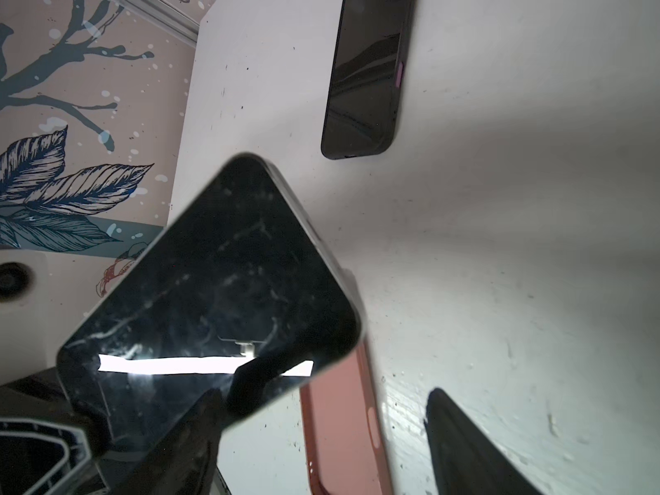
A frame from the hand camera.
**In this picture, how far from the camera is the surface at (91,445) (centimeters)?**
The camera is 12.2cm from the surface at (91,445).

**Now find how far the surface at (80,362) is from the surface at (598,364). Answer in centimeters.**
They're about 22.7cm apart.

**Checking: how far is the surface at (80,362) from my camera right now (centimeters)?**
Around 12.5cm.

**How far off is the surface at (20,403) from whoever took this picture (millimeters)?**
Approximately 136mm.

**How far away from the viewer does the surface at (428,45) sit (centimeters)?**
I'd estimate 19.4cm.

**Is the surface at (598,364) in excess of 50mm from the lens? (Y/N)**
Y

